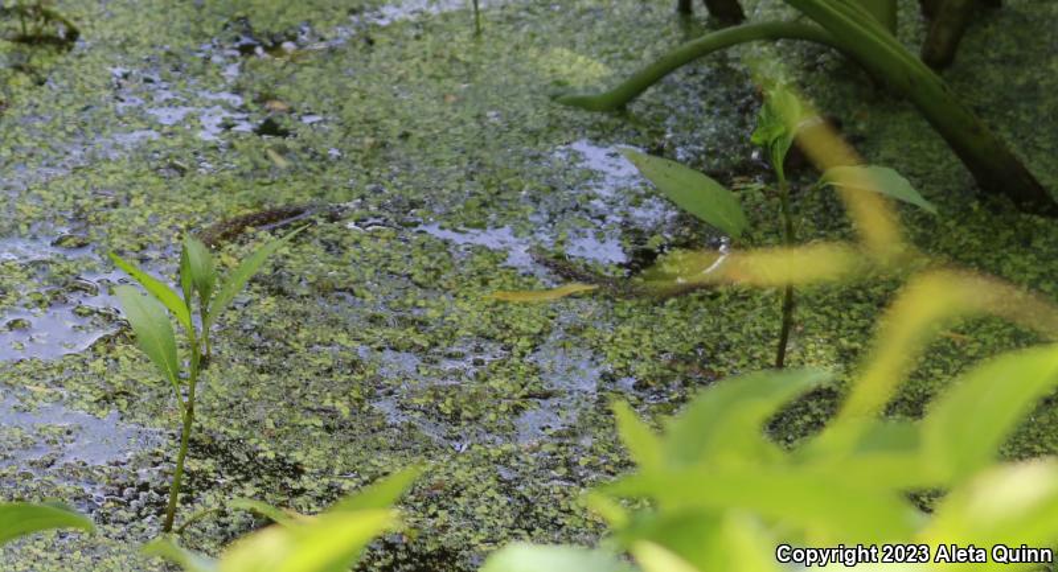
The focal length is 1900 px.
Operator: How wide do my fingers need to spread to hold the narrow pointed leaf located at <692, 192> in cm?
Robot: 3.0 centimetres.
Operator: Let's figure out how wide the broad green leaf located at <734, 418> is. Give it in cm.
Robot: 3.2 centimetres.
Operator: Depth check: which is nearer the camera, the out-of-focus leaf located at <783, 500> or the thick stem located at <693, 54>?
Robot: The out-of-focus leaf.
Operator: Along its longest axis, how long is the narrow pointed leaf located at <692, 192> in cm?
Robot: 11.3 centimetres.
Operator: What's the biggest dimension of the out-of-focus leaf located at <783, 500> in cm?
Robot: 10.7 centimetres.
